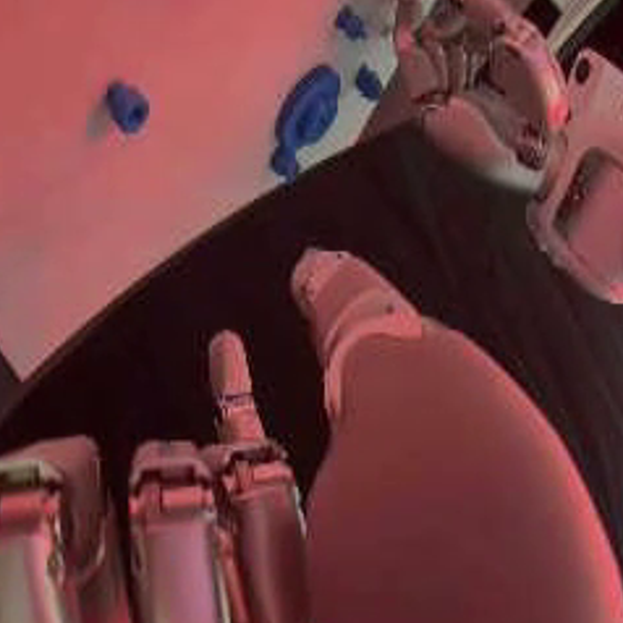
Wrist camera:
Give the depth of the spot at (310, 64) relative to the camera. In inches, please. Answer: 9.5in.
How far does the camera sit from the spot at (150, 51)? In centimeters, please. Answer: 12.7cm.
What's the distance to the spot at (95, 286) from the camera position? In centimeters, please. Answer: 20.8cm.
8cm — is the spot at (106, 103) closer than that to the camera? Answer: No.
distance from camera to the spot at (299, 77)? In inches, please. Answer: 9.6in.
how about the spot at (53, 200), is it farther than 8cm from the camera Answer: Yes.
